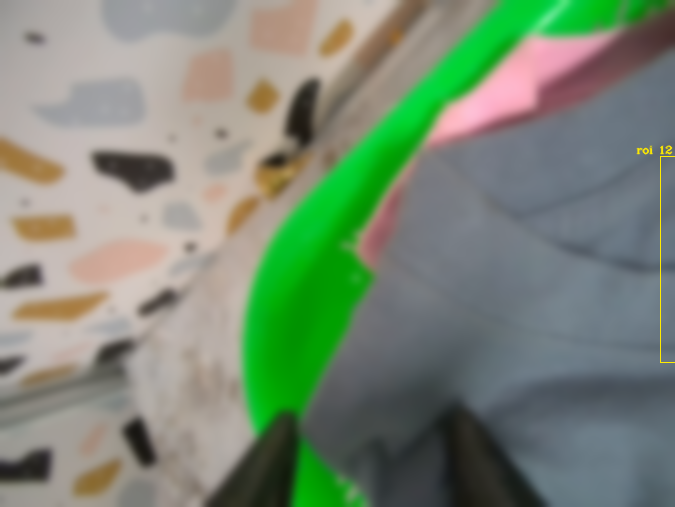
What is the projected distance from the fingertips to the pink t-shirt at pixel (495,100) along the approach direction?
3.1 cm
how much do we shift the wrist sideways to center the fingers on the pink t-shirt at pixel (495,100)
right 3.4 cm
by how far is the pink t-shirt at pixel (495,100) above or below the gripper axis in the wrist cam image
up 9.0 cm
